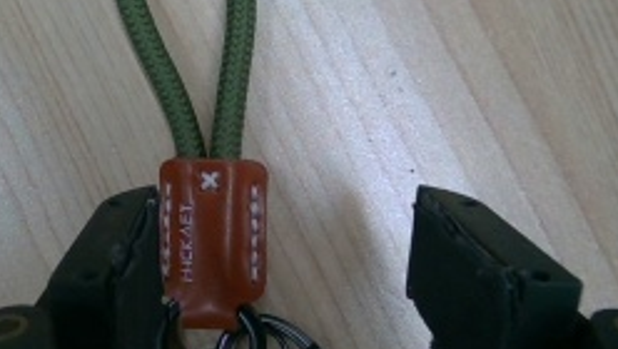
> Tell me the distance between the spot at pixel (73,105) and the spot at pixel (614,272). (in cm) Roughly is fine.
It comes to 14 centimetres.
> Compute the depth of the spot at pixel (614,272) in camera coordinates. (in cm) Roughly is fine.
Roughly 14 centimetres.
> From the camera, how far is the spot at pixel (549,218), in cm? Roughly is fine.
That's 14 centimetres.
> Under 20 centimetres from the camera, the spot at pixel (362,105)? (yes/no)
yes
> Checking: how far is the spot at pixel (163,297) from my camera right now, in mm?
I'd estimate 123 millimetres.
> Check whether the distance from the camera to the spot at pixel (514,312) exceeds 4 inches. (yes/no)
no
